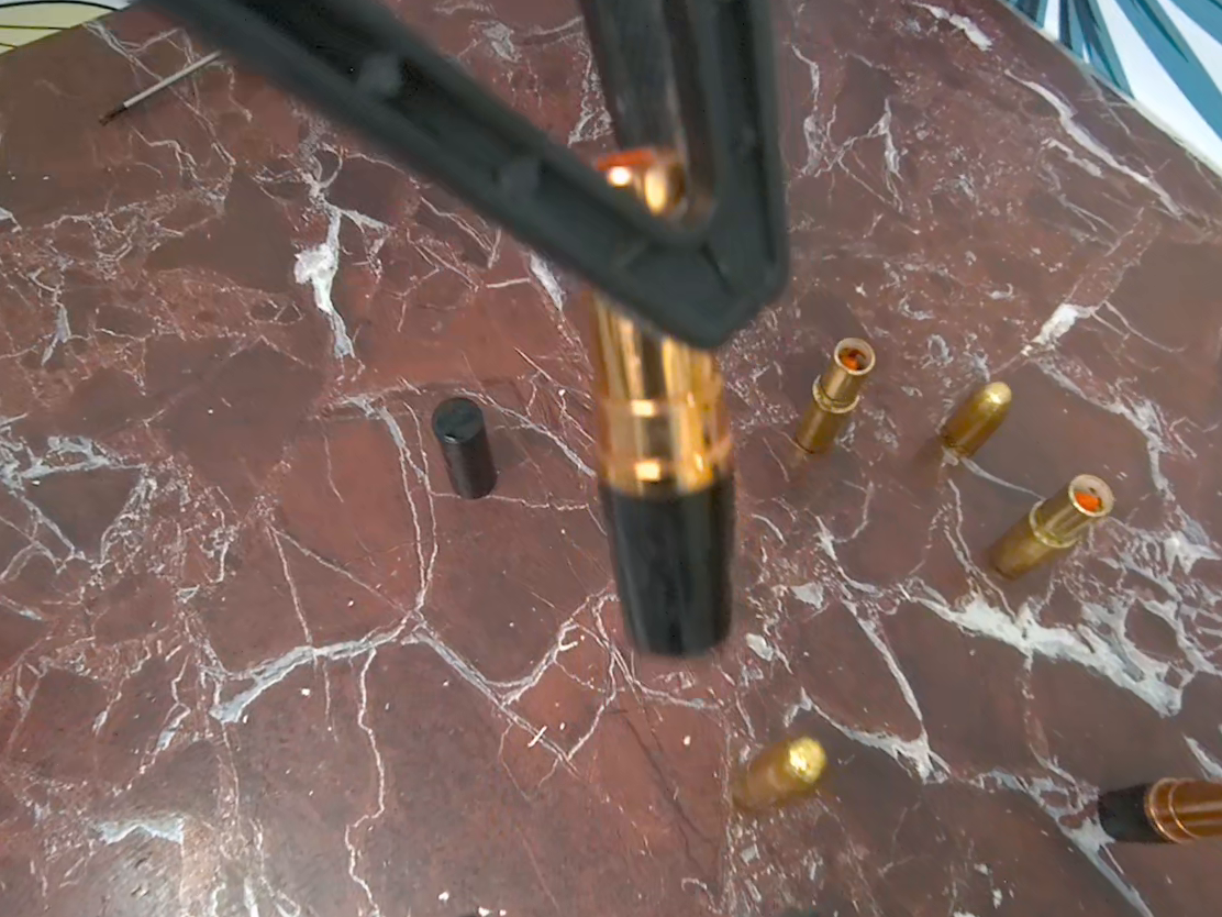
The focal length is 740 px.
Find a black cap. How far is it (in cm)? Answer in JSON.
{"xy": [465, 448], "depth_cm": 29.3}
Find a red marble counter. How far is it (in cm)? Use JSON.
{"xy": [167, 737], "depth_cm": 28.2}
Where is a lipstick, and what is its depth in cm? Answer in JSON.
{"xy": [664, 416], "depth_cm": 9.7}
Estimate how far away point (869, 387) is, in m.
0.362
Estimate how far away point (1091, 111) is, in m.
0.448
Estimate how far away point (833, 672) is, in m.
0.307
